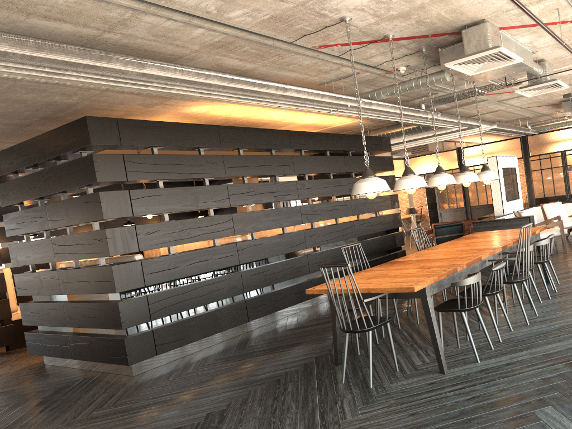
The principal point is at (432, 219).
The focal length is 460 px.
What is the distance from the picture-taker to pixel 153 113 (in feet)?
20.8

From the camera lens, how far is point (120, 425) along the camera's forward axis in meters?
3.68

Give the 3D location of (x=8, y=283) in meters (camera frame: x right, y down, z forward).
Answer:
(-6.48, 0.98, 7.08)

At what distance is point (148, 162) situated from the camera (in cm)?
521

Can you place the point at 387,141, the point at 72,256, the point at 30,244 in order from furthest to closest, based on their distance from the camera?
the point at 387,141, the point at 30,244, the point at 72,256

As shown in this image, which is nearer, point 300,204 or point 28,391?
point 28,391

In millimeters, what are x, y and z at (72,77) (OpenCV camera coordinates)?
(-2748, -1074, 3532)

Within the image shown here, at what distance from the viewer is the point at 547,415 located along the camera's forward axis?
9.55 ft

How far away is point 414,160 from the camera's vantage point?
14518 millimetres

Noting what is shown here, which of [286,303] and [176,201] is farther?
[286,303]

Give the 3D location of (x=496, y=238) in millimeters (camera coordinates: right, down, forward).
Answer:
(820, 255, 6052)

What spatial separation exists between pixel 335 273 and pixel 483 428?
5.20 meters

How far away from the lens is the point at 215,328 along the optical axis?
5.73 meters

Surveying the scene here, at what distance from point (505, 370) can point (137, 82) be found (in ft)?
12.6

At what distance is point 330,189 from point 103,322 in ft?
12.1

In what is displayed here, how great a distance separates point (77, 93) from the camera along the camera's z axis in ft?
16.7

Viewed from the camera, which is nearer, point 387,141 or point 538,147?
point 387,141

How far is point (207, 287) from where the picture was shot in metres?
5.68

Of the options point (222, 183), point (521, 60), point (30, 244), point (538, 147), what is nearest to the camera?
point (521, 60)

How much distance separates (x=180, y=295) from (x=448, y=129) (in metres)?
5.86

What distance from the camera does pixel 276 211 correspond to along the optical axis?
672cm

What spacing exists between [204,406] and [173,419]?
0.24 metres

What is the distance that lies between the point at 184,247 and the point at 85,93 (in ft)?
8.67
